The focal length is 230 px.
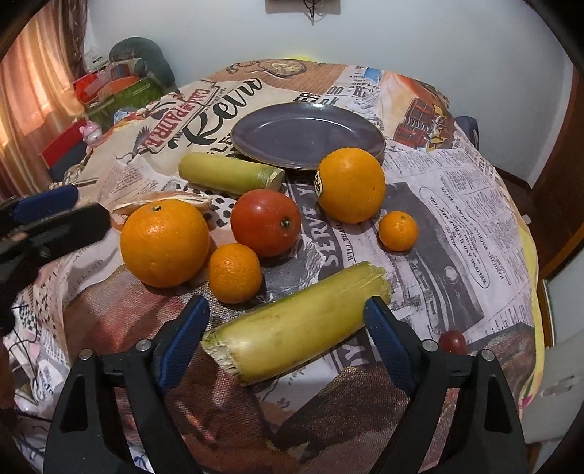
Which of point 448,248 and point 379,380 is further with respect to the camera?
point 448,248

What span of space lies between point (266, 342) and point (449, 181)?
10.92 inches

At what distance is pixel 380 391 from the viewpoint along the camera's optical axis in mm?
102

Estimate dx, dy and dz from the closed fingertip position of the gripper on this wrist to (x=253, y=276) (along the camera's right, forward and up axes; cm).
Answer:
(-2.0, 0.1, 1.6)

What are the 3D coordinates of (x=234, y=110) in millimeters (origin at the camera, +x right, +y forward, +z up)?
(-92, 348, 235)

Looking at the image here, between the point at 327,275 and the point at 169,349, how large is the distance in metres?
0.116

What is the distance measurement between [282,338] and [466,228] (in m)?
0.215

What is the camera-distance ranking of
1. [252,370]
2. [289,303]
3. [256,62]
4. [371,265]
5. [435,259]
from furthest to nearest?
[256,62]
[435,259]
[371,265]
[289,303]
[252,370]

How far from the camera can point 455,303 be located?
13.8cm

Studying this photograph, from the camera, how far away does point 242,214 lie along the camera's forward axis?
0.146m

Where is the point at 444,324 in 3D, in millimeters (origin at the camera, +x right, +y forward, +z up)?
(120, 132, -63)

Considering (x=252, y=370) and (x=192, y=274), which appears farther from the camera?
(x=192, y=274)

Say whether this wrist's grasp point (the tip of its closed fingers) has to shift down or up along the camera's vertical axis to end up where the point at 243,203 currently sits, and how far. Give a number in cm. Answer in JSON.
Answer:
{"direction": "up", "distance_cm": 6.2}

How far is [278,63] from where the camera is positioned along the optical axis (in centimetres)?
48.7

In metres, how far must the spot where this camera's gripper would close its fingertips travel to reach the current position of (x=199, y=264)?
0.064

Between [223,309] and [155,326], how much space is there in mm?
48

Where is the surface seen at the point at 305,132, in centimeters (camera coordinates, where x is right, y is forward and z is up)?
(2.7, 27.9, 14.7)

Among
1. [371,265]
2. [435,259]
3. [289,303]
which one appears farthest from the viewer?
[435,259]

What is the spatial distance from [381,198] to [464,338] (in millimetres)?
136

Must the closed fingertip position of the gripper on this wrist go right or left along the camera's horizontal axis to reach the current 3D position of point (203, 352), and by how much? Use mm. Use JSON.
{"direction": "left", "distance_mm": 47}

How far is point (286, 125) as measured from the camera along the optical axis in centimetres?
29.0

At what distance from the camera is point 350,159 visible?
6.32 inches

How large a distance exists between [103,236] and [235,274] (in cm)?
7.6

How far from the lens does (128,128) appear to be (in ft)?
1.002

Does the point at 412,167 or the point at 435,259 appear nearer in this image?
the point at 435,259

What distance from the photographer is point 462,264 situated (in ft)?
0.515

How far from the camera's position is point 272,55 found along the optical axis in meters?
1.006
